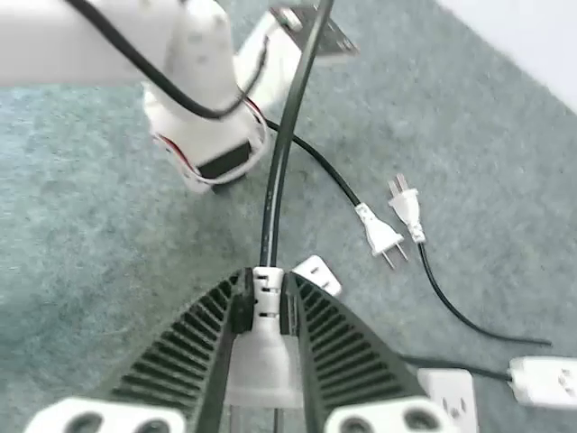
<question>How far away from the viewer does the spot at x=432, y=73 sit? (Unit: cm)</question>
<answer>39.0 cm</answer>
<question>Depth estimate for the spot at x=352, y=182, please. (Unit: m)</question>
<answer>0.327 m</answer>
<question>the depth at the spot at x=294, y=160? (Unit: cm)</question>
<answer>32.6 cm</answer>
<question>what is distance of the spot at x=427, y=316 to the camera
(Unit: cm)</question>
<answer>29.3 cm</answer>
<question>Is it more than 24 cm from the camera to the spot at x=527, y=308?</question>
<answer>Yes</answer>
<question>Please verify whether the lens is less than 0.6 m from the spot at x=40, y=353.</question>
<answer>Yes</answer>
